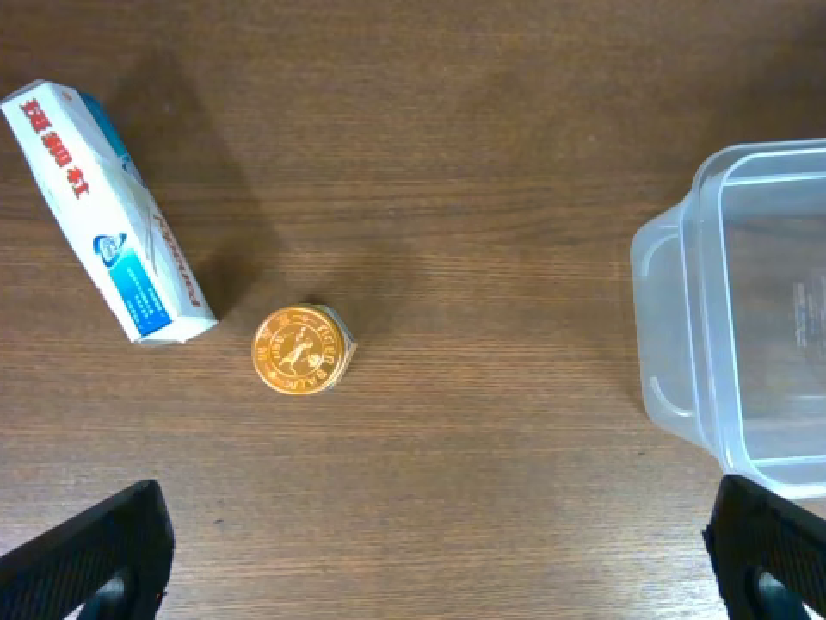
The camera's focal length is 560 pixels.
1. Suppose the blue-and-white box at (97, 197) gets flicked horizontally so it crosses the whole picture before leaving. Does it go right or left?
right
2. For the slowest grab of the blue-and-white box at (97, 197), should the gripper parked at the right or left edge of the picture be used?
right
